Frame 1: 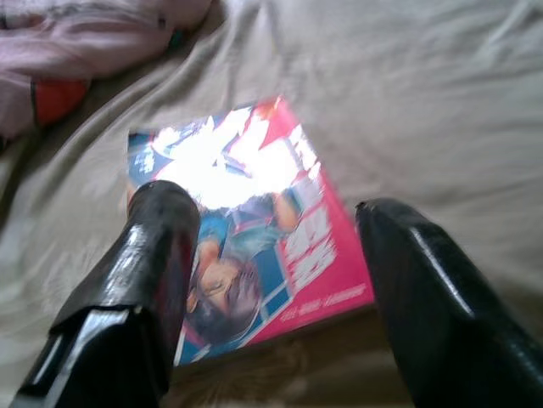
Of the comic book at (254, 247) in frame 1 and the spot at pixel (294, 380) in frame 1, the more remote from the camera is the comic book at (254, 247) in frame 1.
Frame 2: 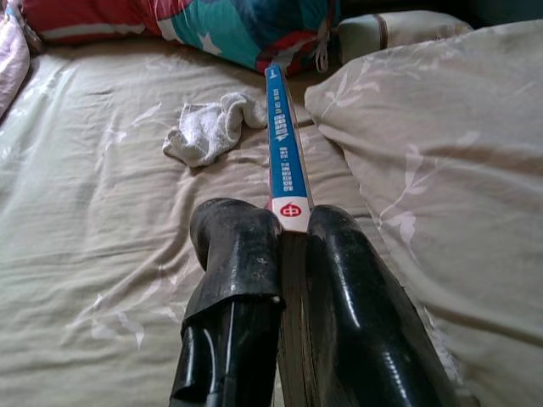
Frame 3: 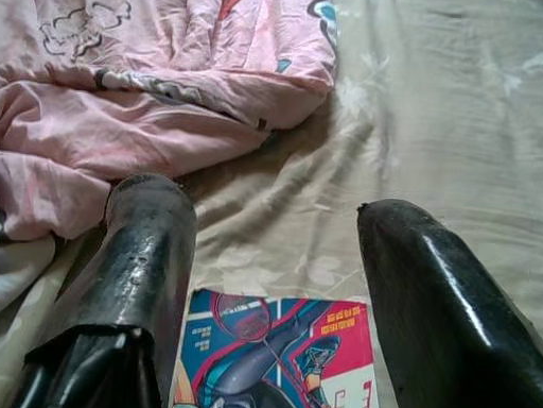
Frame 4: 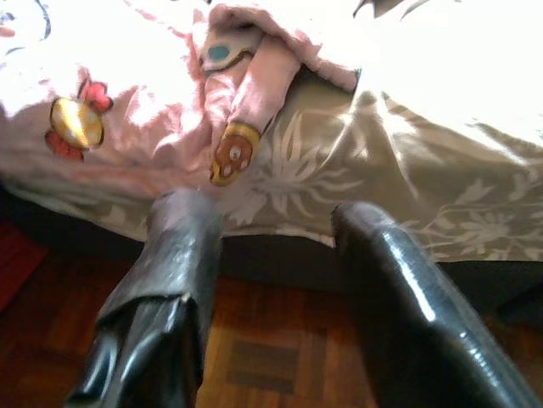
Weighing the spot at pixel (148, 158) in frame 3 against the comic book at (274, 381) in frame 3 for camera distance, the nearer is the comic book at (274, 381) in frame 3.
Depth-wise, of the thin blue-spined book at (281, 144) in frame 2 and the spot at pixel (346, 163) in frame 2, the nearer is the thin blue-spined book at (281, 144) in frame 2.
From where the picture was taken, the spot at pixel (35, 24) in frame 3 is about 57.1cm away.
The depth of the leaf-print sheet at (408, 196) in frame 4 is 38.4cm.
